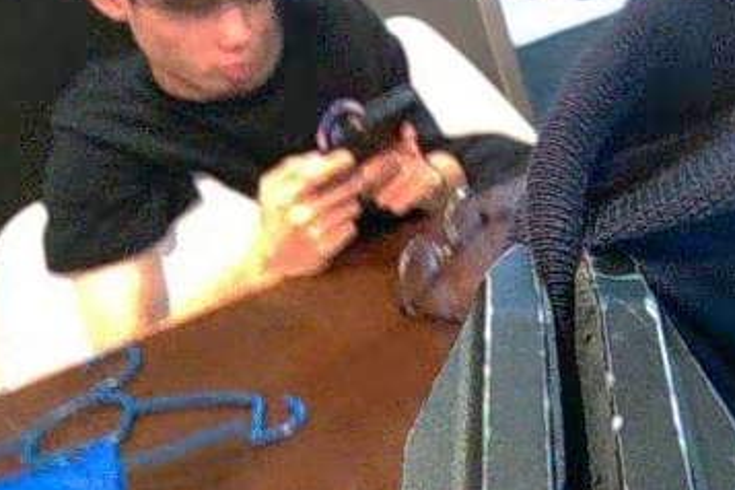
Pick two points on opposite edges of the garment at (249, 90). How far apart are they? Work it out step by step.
True size: about 39.0 cm
Edge pixels: (43, 196), (382, 23)
Size in the image = sqrt((382 - 43)^2 + (196 - 23)^2) = 381 px
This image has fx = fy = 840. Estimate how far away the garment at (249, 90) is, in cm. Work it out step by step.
Depth = focal length * true size / size in the image = 840 * 39.0 / 381 = 86.0 cm
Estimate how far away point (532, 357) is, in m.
0.08
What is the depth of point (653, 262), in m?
0.10
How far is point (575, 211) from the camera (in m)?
0.10
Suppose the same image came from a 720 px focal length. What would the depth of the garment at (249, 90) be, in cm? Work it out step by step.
Depth = focal length * true size / size in the image = 720 * 39.0 / 381 = 73.7 cm
